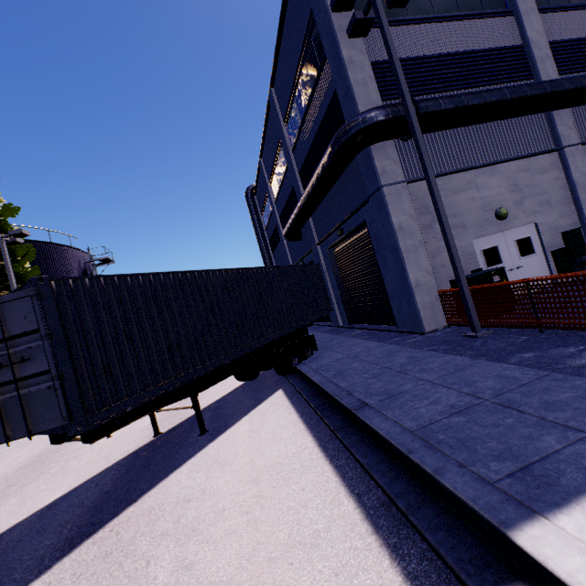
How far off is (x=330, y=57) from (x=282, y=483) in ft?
42.6

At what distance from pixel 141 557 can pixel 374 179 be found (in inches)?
417

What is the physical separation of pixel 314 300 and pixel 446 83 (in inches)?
375

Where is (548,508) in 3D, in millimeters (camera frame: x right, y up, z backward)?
(1991, -1677, -2279)

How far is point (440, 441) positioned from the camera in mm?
3500

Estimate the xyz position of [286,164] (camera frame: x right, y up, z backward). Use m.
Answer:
(-0.47, 8.73, -19.89)

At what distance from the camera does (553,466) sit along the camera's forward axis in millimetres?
2668

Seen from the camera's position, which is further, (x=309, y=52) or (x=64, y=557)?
(x=309, y=52)

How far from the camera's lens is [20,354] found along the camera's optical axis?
438cm

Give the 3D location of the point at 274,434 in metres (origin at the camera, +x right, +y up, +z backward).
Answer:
(-0.36, -2.73, -5.65)

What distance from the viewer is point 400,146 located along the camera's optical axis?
10.2 m

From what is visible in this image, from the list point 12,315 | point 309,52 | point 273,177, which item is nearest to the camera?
point 12,315

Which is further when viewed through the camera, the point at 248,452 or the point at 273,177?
the point at 273,177

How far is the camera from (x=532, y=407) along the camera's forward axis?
12.0ft

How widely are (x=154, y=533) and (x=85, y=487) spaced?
306cm

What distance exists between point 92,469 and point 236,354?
3951 millimetres

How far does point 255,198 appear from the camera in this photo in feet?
110

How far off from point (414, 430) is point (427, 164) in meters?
7.03

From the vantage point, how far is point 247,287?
8.85 metres

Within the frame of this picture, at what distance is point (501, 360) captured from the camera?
5.77m

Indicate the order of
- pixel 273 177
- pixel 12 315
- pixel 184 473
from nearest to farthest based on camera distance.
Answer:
pixel 12 315, pixel 184 473, pixel 273 177

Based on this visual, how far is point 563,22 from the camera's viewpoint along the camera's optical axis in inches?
482

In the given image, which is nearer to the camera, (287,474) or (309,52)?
(287,474)
